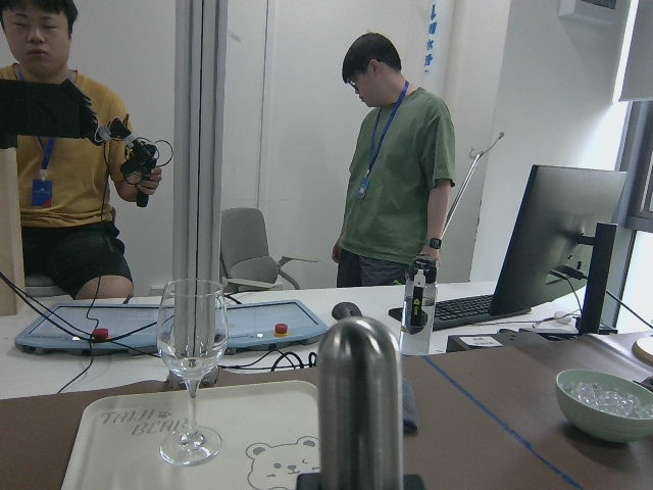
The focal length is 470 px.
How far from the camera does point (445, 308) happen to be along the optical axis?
1373 mm

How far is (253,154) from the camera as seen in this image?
2.639 meters

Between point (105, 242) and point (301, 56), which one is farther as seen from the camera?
point (301, 56)

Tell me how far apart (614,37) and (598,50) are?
13.7 centimetres

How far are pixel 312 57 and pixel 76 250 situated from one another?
1.702m

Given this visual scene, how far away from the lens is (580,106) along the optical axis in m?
2.518

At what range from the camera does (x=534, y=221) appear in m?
0.959

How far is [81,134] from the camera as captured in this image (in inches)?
44.67

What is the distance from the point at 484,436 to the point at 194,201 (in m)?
0.494

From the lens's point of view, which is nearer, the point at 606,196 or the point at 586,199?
the point at 586,199

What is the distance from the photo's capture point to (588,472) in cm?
57.2

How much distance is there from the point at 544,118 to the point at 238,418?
236.2 cm

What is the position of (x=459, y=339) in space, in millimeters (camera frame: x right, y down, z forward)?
(289, 200, 1035)

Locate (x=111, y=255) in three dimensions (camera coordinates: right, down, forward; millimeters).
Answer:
(-677, 25, 1493)

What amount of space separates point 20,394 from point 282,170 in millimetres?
2028

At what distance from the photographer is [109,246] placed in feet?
5.076

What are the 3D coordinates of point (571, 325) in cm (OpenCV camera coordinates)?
(70.8, 22.4, 137.2)

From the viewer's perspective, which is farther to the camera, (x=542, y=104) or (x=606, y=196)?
(x=542, y=104)

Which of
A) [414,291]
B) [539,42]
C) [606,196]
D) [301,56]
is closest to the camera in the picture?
[414,291]

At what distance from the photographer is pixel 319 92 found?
2681 millimetres

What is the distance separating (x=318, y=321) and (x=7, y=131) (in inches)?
33.08

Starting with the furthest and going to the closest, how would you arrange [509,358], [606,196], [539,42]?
[539,42] → [606,196] → [509,358]

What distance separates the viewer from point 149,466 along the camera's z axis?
52.2 centimetres
